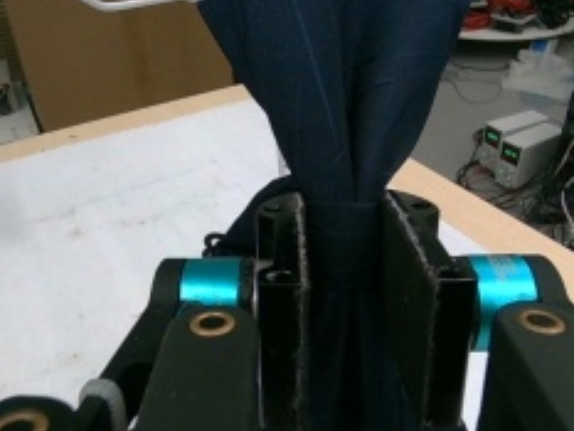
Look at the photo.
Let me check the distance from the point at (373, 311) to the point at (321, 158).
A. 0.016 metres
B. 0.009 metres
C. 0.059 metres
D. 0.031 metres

D

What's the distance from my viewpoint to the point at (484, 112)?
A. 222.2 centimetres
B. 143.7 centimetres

A

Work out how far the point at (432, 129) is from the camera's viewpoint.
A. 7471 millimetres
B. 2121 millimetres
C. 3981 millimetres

B

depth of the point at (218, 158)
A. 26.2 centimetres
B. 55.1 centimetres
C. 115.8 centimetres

B

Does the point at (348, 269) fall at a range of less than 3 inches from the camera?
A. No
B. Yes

A

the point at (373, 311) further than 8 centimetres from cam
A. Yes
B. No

A

